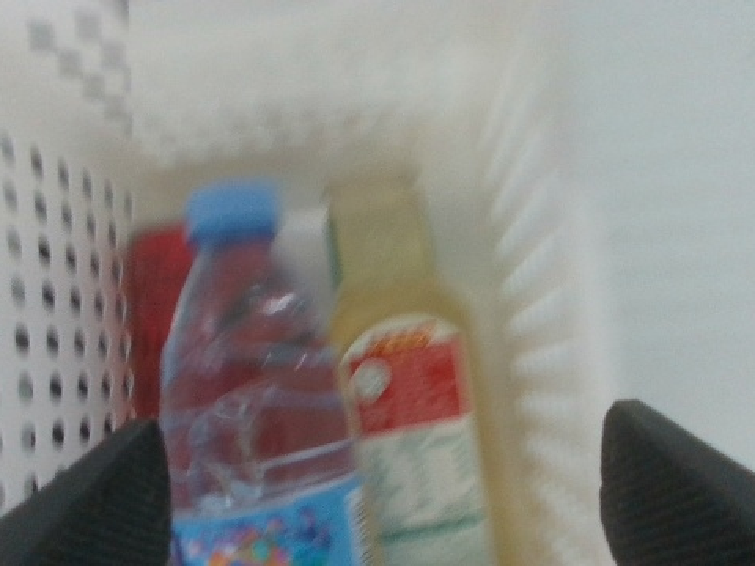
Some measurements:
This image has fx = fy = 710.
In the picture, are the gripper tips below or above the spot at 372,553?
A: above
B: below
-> A
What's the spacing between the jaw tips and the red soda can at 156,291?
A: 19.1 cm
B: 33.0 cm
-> A
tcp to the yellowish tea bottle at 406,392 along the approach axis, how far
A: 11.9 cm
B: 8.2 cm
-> A
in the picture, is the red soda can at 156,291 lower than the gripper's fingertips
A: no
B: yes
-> A
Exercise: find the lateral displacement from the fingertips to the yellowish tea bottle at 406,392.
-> right: 1.0 cm
